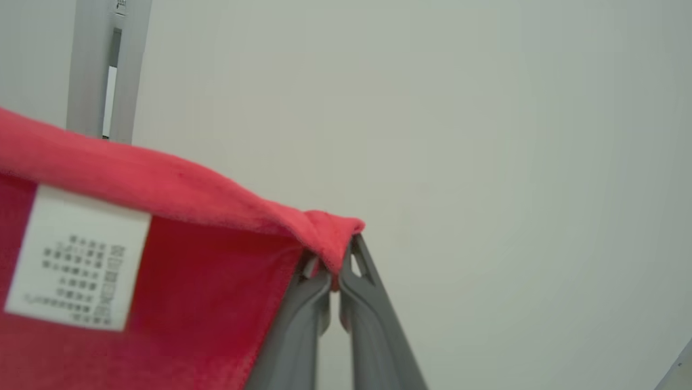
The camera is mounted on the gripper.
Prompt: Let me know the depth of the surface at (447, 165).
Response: That's 0.465 meters.

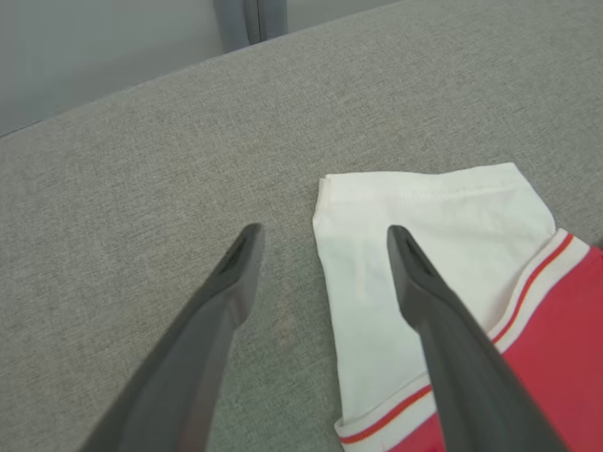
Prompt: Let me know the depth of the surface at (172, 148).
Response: That's 0.178 meters.

